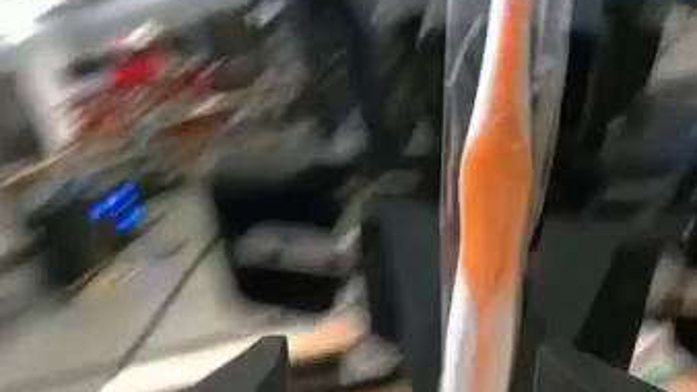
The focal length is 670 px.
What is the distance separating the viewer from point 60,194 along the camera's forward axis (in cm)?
437.2

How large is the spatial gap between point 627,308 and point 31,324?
4308 mm

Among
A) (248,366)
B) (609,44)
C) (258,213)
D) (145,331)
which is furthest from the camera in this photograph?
(145,331)

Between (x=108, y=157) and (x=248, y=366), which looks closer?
(x=248, y=366)

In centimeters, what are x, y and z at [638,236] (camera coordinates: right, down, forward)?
(7.5, 1.1, 17.1)

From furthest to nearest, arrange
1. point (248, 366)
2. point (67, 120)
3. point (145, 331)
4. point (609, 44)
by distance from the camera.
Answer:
1. point (67, 120)
2. point (145, 331)
3. point (609, 44)
4. point (248, 366)

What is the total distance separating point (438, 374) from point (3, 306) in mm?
4794

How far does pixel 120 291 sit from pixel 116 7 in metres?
2.191

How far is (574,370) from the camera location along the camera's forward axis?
0.300 feet

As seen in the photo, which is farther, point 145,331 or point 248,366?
point 145,331

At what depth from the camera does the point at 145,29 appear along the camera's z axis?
5.130m

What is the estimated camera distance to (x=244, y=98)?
541.7 cm

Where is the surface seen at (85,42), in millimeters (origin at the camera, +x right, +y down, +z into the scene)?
(-1918, -1112, 4977)

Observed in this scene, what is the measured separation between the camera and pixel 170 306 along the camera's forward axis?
361.1 centimetres

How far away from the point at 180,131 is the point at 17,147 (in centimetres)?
118.5

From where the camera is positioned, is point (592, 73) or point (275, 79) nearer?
point (592, 73)

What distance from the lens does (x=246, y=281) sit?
0.753 feet

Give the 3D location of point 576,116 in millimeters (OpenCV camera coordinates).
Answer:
(64, -22, 189)

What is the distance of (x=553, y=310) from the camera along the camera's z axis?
16.8 centimetres

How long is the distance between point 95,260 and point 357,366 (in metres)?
4.234

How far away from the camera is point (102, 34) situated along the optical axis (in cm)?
500.4

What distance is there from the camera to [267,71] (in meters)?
5.438

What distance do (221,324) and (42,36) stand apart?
113.78 inches
